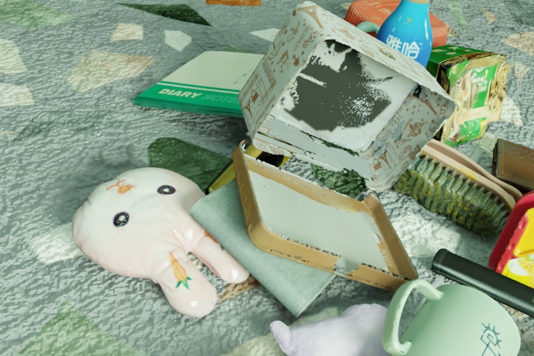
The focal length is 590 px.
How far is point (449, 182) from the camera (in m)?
0.62
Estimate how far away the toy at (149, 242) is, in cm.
52.2
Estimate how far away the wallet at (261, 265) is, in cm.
53.4
